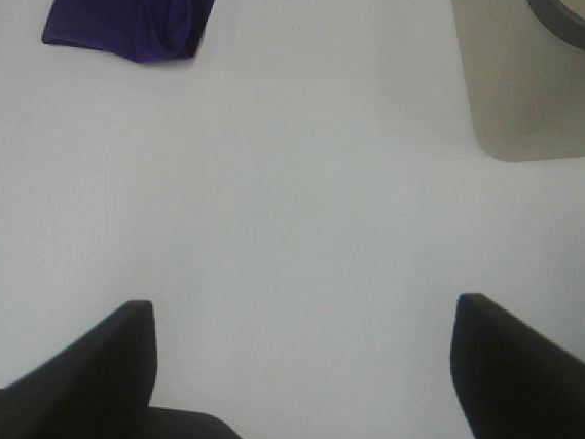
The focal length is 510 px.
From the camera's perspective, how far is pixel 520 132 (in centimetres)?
40.0

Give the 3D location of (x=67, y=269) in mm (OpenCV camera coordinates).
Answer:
(-208, 46, 484)

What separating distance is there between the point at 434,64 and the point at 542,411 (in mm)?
467

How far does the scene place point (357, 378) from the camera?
0.433 m

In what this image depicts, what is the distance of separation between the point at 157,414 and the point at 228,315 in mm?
98

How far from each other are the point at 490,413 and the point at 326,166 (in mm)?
393

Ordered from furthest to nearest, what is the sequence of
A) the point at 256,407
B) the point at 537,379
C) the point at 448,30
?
the point at 448,30
the point at 256,407
the point at 537,379

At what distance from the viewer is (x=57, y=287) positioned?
48.1 cm

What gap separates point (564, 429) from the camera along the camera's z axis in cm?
7.5

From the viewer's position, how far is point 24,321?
0.475 metres

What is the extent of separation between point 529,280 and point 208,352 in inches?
11.11

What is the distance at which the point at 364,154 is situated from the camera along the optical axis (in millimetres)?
484

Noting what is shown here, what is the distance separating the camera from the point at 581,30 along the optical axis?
0.274 m

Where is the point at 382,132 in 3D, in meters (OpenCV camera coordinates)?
(0.087, -0.084, 0.488)

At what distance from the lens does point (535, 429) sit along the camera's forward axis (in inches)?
3.35

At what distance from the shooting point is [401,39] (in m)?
0.510

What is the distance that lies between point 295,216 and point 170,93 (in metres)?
0.185

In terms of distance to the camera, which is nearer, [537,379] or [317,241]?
[537,379]

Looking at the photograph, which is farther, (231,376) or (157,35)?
(157,35)

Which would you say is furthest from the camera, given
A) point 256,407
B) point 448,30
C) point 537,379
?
point 448,30

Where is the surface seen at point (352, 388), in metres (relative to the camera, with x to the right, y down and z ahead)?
(0.049, 0.139, 0.432)

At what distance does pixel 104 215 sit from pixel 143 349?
0.411m

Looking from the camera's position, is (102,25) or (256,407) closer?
(256,407)
